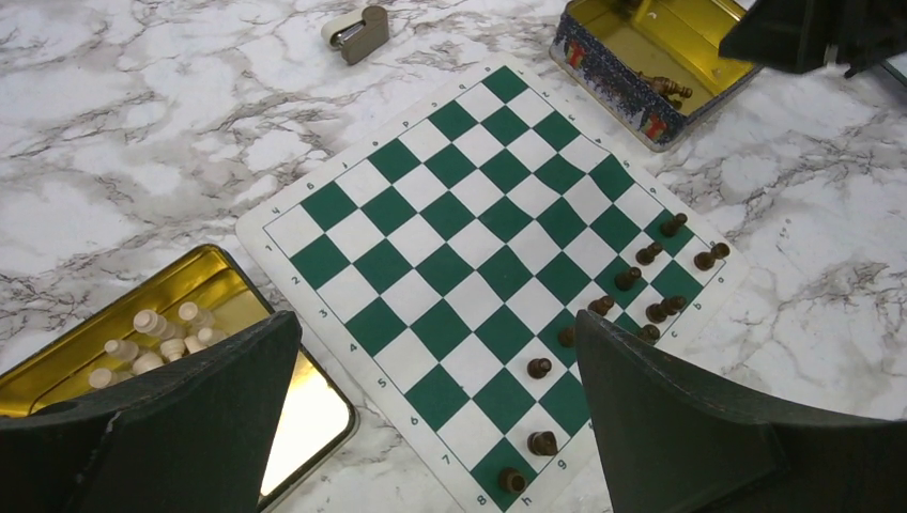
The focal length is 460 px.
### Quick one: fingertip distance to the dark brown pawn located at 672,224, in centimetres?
33.9 cm

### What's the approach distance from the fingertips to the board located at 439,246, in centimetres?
18.8 cm

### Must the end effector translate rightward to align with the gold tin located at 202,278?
no

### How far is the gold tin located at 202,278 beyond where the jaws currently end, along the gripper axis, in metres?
0.136 m

